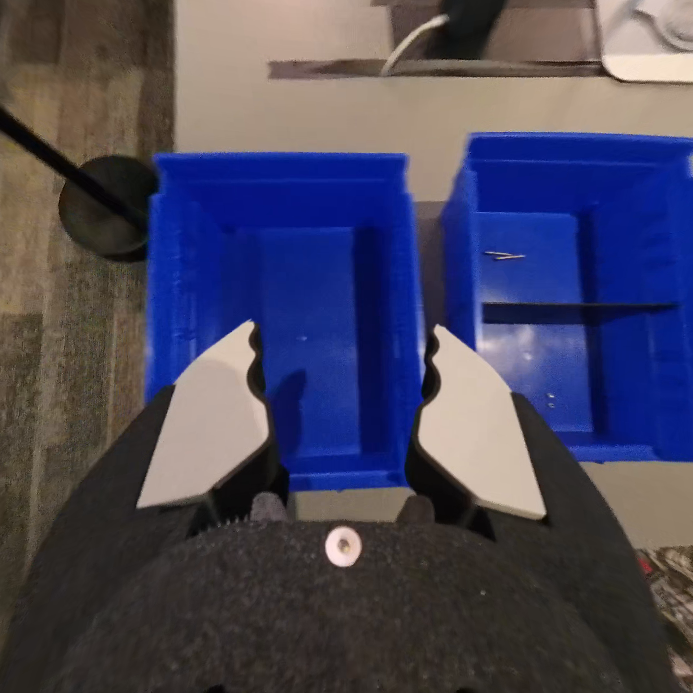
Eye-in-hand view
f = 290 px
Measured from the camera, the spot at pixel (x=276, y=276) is 13 inches away.
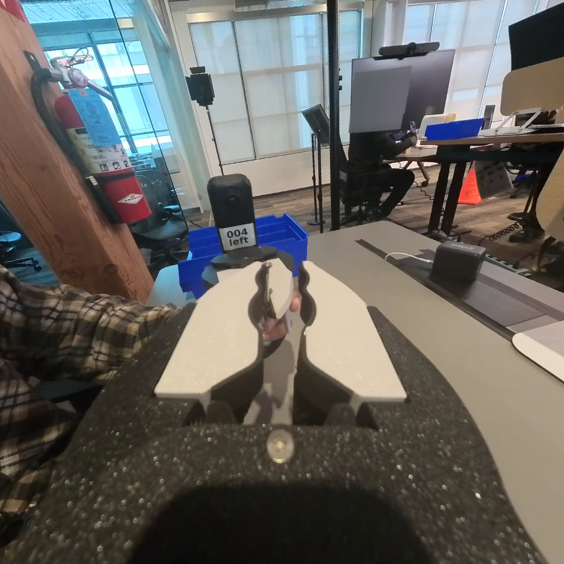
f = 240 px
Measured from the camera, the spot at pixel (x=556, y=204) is 11 inches away.
